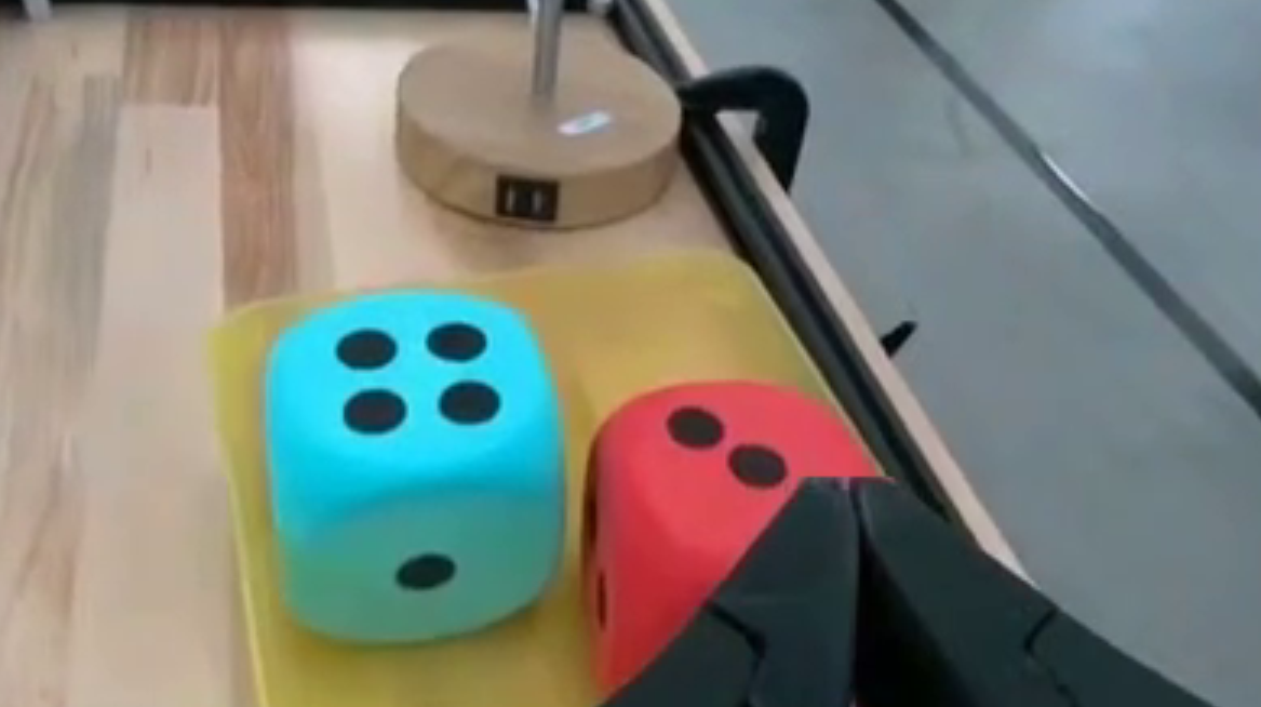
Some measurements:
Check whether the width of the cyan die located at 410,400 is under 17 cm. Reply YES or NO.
YES
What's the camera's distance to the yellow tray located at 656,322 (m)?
About 0.450 m
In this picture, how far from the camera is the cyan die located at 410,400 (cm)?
About 29.5 cm
